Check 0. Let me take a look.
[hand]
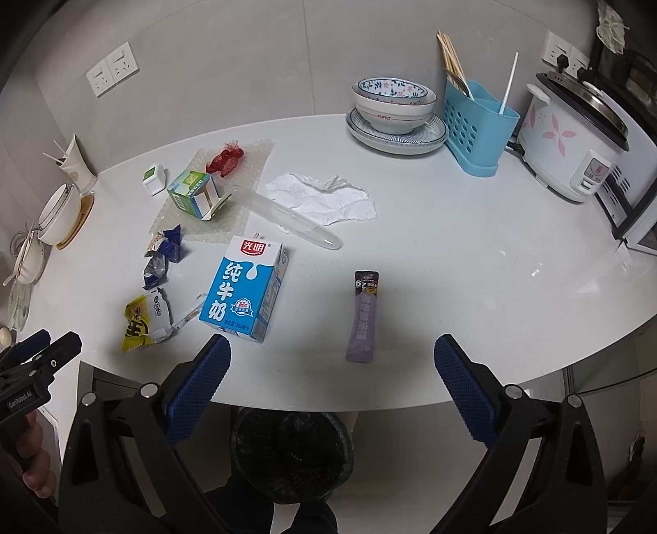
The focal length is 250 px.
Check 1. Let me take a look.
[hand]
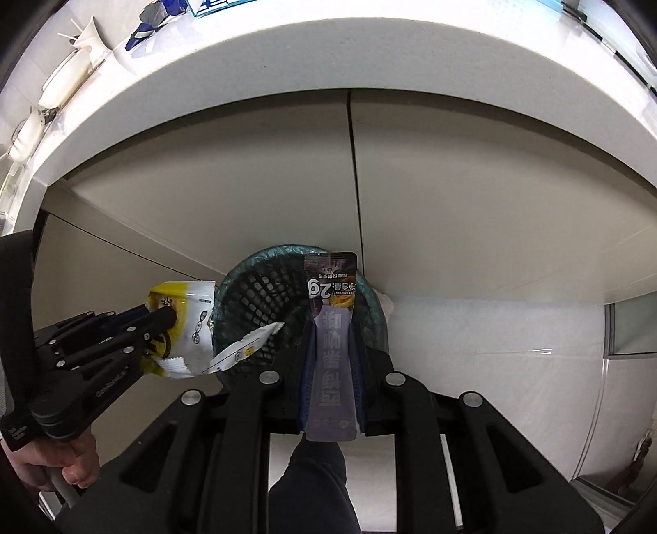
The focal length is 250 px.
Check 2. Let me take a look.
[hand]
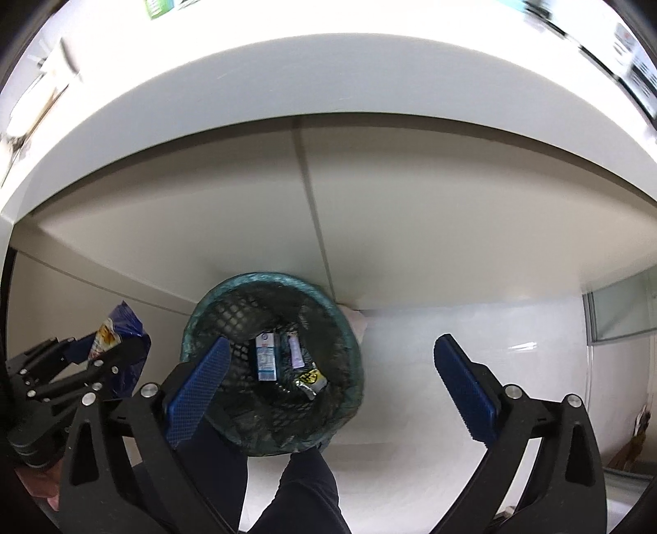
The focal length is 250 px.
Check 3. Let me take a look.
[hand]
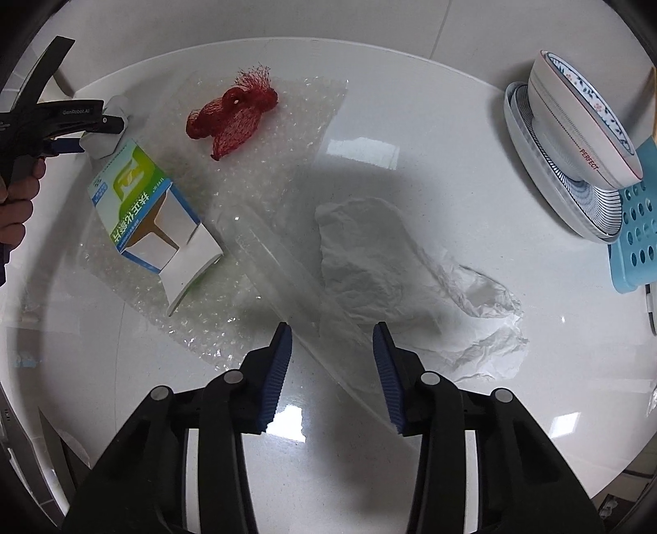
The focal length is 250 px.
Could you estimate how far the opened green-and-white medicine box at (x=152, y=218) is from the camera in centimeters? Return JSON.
{"result_cm": 10}
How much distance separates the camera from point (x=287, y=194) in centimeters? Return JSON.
{"result_cm": 16}
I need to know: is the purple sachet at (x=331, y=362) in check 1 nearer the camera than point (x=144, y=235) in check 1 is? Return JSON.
{"result": true}
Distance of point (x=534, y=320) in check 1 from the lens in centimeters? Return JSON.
{"result_cm": 61}
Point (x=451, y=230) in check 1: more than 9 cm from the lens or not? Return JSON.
{"result": true}
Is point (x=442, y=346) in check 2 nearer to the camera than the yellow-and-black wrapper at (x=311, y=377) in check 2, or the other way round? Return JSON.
{"result": "point (x=442, y=346) in check 2"}
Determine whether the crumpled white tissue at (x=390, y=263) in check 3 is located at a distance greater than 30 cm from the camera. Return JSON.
{"result": false}
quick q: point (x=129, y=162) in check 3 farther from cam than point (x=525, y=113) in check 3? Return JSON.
{"result": false}
